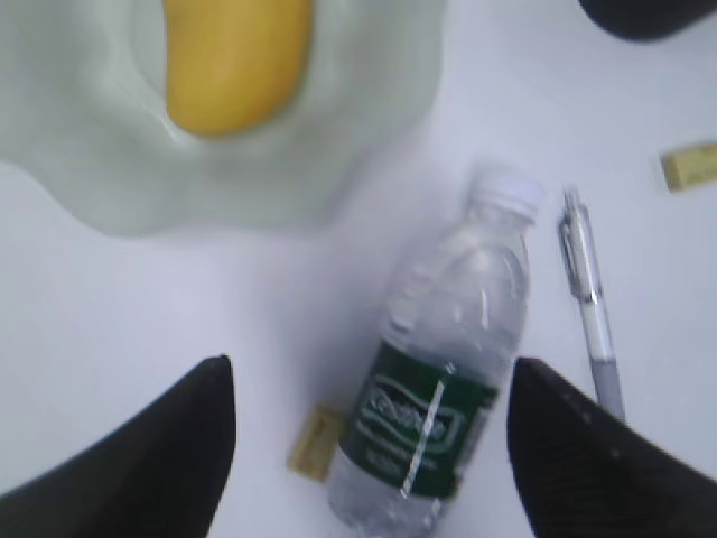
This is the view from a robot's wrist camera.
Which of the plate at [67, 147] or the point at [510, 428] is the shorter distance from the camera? The point at [510, 428]
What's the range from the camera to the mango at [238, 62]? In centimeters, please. 23.2 cm
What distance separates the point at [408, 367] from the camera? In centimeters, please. 24.1 cm
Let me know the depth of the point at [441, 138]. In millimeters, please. 289 mm
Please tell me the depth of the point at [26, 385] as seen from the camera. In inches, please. 10.7 in
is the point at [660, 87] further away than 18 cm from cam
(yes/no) Yes
